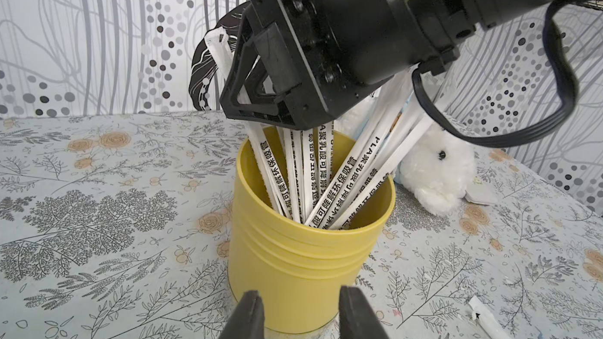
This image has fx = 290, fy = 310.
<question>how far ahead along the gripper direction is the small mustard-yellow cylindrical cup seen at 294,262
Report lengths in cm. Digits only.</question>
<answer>6.5</answer>
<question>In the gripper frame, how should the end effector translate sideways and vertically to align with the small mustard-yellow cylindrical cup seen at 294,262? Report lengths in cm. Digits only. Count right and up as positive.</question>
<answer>-0.2, -5.8</answer>
